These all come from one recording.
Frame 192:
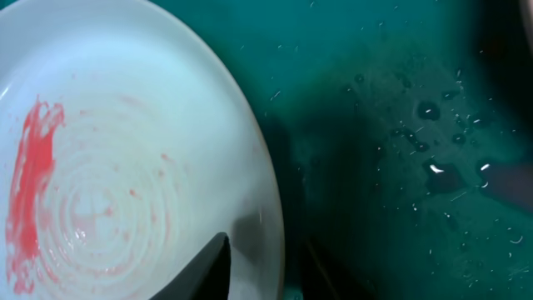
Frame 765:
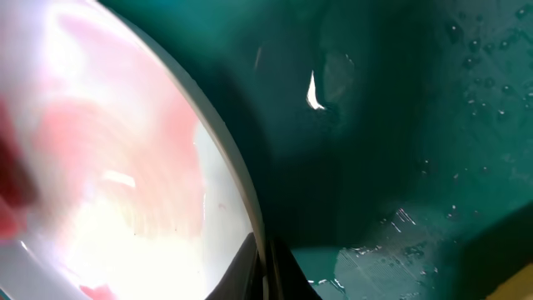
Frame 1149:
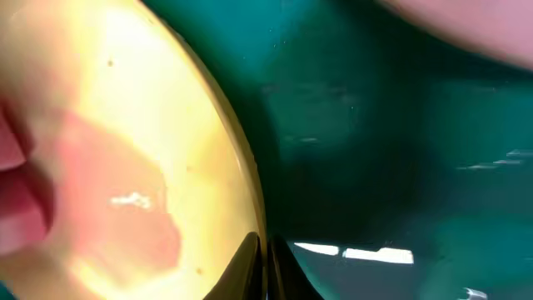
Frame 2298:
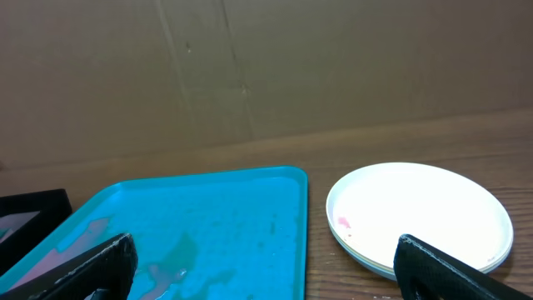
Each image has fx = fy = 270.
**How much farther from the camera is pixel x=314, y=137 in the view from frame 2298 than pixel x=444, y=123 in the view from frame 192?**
20.0 inches

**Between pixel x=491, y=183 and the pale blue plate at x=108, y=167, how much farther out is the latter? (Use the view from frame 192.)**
1.5 inches

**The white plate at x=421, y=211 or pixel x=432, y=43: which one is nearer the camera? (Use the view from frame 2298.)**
the white plate at x=421, y=211

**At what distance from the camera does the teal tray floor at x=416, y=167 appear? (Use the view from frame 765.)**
3.0 inches

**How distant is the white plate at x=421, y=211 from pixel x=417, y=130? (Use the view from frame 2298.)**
10.0 inches

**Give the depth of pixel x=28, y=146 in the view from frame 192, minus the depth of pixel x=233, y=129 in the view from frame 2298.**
-20.3 inches

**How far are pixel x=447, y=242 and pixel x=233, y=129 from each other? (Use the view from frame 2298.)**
18.8 inches

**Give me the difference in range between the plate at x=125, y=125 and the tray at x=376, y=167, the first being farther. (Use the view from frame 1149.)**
0.9 inches

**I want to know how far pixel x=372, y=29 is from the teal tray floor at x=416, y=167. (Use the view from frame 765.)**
1.5 inches

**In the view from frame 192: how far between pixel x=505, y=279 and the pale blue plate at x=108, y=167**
6.0 inches

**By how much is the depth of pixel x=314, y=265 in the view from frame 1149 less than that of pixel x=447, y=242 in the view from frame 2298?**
7.1 inches

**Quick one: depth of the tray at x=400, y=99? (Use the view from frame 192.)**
3.6 inches

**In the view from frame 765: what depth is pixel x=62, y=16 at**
4.0 inches

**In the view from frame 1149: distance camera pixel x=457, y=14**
2.7 inches

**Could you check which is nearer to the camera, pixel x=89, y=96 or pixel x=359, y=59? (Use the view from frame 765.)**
pixel x=359, y=59

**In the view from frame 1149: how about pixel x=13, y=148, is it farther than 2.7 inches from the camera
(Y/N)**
Y

